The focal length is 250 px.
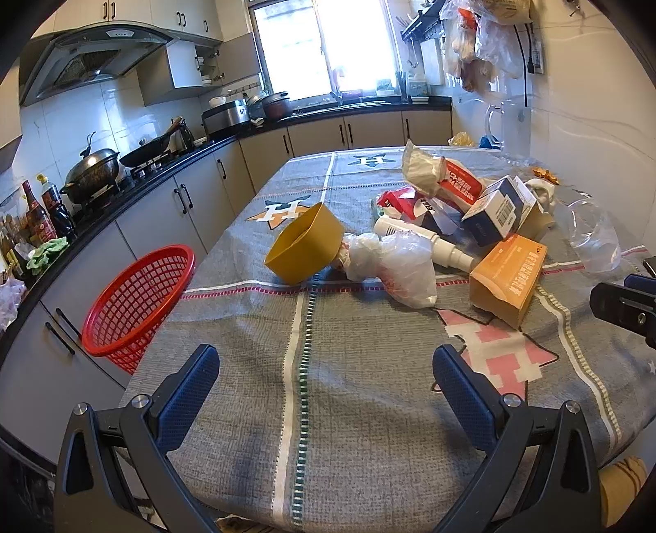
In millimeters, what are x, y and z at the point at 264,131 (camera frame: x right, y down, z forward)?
(-412, -941, 1458)

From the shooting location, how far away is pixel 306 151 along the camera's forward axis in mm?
1524

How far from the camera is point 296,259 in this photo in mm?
195

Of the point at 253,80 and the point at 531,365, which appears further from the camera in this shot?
the point at 253,80

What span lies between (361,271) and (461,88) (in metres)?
1.50

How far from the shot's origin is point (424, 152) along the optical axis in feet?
0.78

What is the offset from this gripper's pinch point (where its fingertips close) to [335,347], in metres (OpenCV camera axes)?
(0.007, 0.016, 0.036)

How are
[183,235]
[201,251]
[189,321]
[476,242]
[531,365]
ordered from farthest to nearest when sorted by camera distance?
[201,251] → [183,235] → [476,242] → [189,321] → [531,365]

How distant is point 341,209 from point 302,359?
22.8 cm

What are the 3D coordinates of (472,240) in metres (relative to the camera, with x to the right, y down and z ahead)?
(0.156, -0.035, 0.236)

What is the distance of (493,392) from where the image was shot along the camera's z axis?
6.5cm

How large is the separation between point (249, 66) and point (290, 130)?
3.025 ft

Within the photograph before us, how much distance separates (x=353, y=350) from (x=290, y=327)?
2.02 inches

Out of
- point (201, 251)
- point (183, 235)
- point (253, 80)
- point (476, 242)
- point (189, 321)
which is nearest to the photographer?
point (189, 321)

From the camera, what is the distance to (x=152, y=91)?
1.04 metres

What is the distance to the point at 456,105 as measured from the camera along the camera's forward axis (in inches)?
44.35

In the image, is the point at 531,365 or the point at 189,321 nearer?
the point at 531,365

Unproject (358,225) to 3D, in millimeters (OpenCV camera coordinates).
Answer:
(37, -55, 289)

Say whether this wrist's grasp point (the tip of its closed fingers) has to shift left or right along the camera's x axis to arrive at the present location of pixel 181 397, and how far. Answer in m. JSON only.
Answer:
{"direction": "left", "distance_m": 0.051}

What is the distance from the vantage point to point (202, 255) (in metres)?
1.14

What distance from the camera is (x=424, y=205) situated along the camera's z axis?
0.23 m

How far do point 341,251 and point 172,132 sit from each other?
4.097 ft

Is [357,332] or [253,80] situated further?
[253,80]

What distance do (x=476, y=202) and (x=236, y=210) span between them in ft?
4.92

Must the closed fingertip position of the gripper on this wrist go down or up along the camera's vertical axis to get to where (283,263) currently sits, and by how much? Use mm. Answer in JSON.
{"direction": "up", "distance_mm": 42}

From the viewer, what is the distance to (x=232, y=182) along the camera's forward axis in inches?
56.61

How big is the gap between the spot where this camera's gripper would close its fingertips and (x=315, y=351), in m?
0.04
